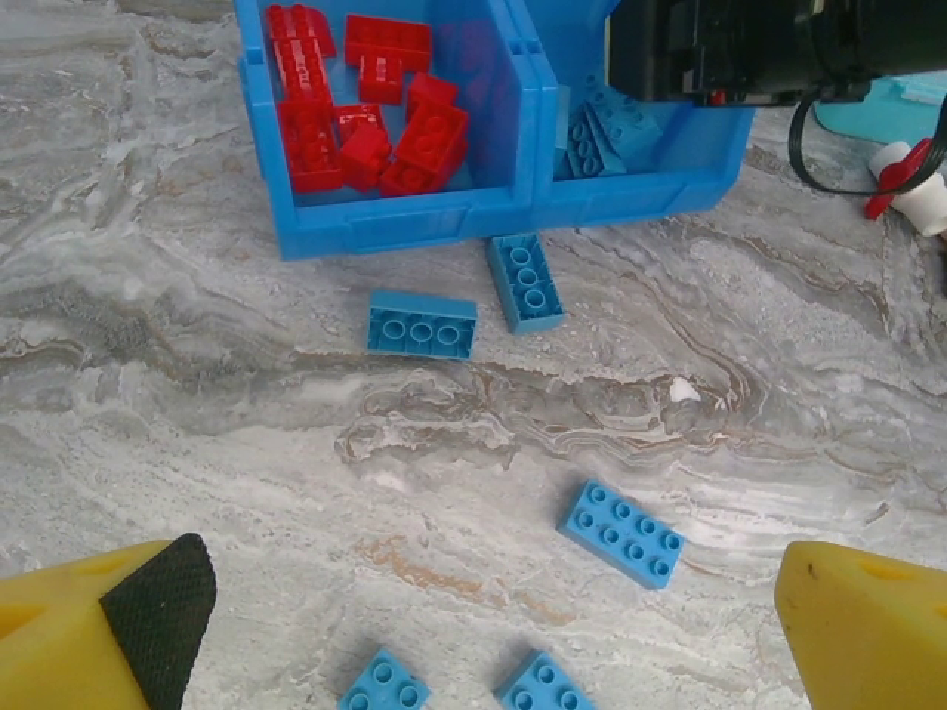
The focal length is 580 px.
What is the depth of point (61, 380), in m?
0.319
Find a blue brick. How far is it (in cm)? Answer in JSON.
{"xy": [639, 546], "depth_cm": 31.9}
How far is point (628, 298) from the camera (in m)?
0.410
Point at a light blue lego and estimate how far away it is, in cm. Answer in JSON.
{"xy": [386, 687], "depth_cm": 27.1}
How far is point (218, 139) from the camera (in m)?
0.402
